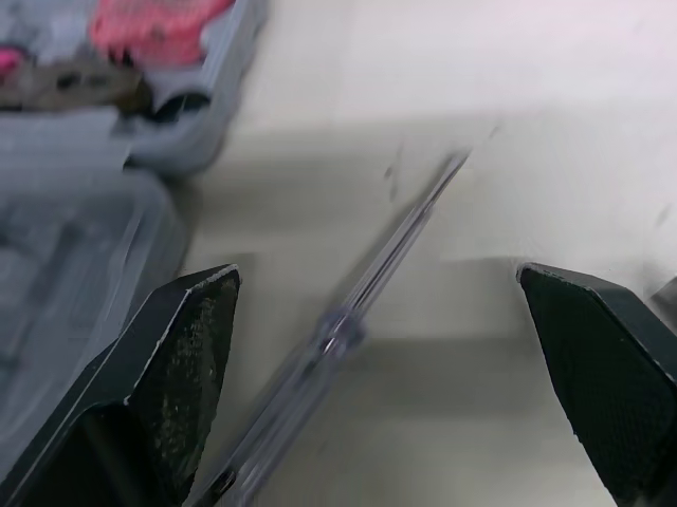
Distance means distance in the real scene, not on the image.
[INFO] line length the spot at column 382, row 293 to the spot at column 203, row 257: 2 inches
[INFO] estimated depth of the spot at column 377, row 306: 4 inches
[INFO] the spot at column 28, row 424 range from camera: 4 inches
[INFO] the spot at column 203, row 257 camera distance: 5 inches
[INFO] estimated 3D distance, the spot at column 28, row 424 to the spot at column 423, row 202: 5 inches
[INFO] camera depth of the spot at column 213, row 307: 3 inches
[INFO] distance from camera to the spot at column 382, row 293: 4 inches
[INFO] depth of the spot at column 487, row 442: 4 inches
